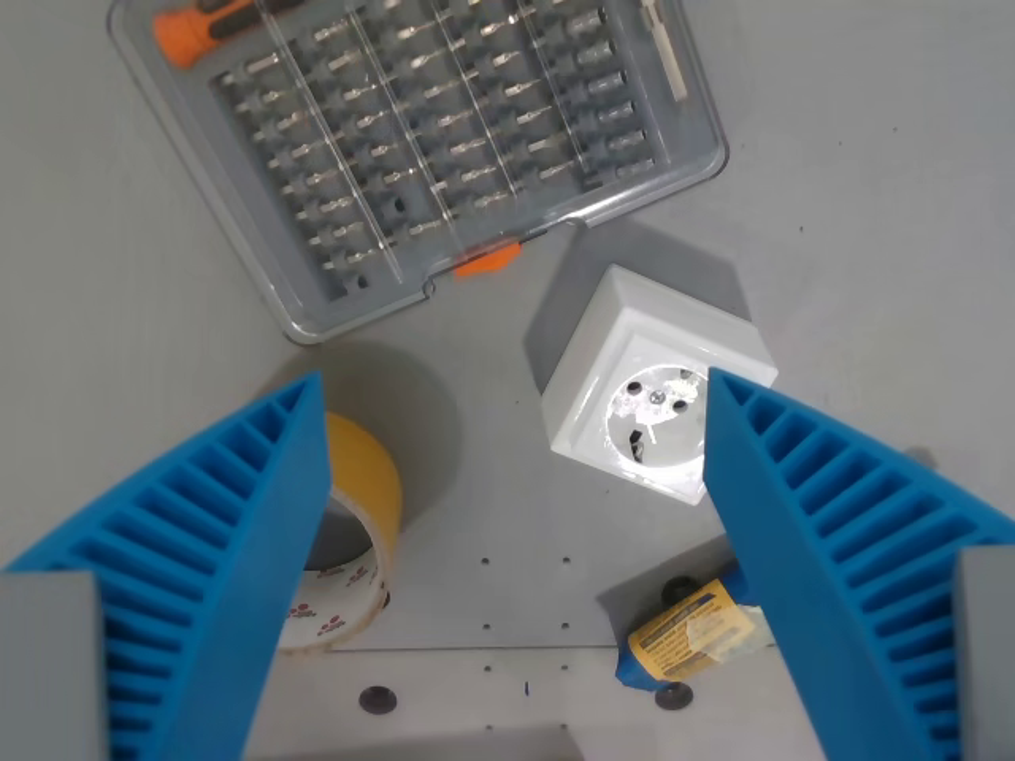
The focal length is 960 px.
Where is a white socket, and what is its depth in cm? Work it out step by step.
Pixel: (625, 397)
Endpoints: (620, 476), (696, 299)
Size in the image = sqrt((696 - 620)^2 + (476 - 299)^2) = 193 px
Real size ≈ 7.4 cm
Distance = focal length * real size / size in the image = 960 * 7.4 / 193 = 36.8 cm
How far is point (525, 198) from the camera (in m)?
0.336
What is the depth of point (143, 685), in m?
0.093
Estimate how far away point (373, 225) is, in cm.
34.0
